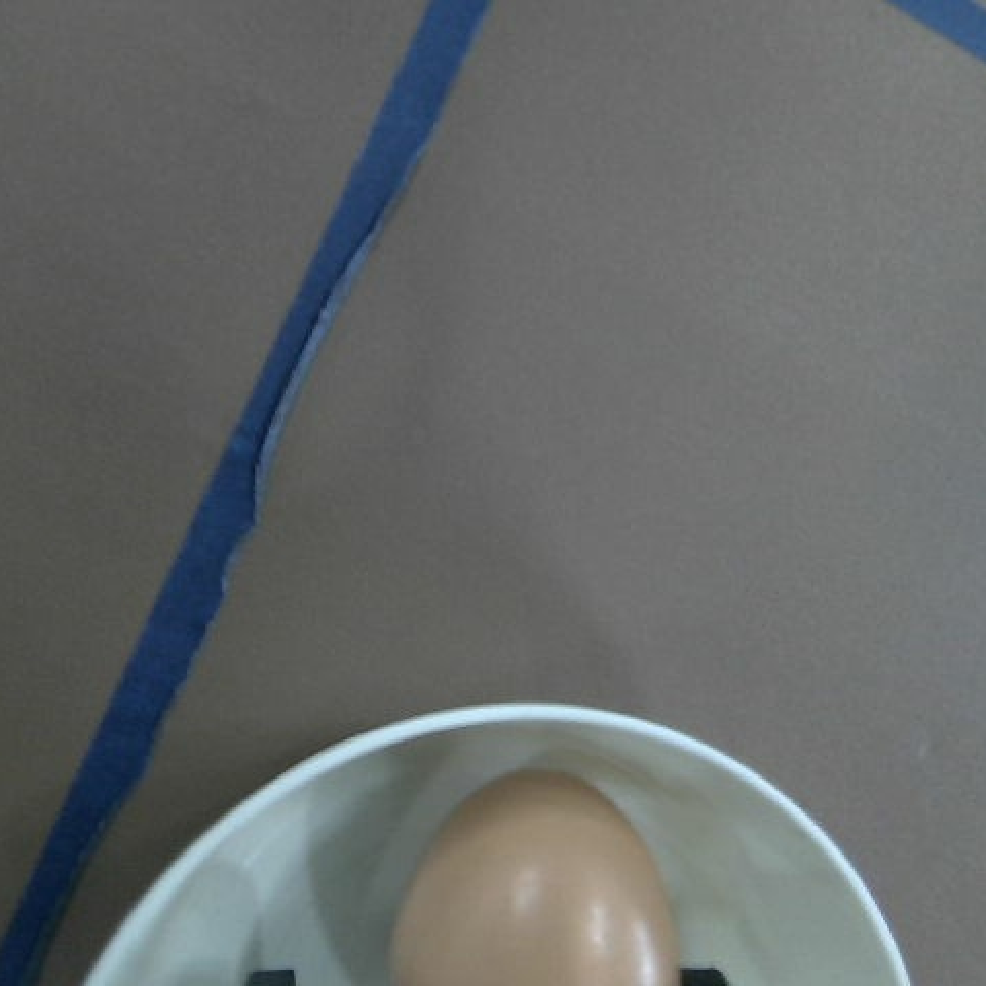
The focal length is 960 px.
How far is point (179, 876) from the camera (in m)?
0.153
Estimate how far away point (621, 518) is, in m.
0.179
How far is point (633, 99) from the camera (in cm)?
18.0
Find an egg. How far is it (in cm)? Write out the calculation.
Position in the image: (535, 894)
Edge pixels: (415, 879), (660, 879)
Apparent size = 660 - 415 = 245 px
Real size: about 4.1 cm
Depth = focal length * real size / apparent size = 960 * 4.1 / 245 = 16.1 cm
